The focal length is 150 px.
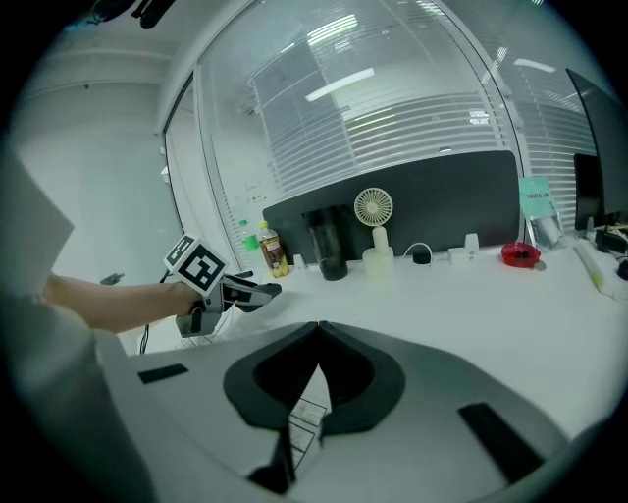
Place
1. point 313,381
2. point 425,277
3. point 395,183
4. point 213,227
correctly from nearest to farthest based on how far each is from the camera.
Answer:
1. point 313,381
2. point 425,277
3. point 395,183
4. point 213,227

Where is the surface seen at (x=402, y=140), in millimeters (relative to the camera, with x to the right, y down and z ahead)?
(239, -303, 322)

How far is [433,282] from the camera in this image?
0.26 meters

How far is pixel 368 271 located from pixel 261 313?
0.28 meters

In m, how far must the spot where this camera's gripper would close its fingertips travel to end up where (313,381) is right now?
0.12

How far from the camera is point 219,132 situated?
60.9cm

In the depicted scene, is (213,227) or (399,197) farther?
(213,227)

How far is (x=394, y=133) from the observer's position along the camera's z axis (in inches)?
12.75

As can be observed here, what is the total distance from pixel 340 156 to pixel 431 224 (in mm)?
329

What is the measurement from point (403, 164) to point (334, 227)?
230 mm

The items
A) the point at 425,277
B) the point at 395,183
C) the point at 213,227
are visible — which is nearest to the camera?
the point at 425,277

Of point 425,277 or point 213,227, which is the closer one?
point 425,277

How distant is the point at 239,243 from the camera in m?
0.76

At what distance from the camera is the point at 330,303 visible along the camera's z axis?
0.31 metres

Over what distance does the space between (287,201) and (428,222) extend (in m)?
0.42

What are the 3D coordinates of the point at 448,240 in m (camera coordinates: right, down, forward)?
(0.336, -0.025, 0.303)

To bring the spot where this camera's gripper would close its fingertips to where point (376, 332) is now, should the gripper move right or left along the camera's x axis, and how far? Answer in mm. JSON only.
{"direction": "right", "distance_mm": 98}

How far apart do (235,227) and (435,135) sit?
93.2 cm

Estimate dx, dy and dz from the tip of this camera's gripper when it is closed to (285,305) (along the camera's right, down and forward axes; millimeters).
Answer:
(-71, 83, 240)

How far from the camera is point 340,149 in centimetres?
40.9

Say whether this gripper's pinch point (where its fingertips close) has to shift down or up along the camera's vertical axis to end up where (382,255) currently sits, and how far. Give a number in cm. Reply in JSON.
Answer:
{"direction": "up", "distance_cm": 3.9}

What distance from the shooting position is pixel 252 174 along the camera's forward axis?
23.42 inches

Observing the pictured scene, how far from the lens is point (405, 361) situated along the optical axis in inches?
5.60

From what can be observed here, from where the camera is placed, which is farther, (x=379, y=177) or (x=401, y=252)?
(x=401, y=252)

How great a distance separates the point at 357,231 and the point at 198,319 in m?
0.41

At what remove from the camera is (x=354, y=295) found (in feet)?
1.02

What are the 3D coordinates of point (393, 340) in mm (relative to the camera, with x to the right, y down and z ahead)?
(108, 127, 174)
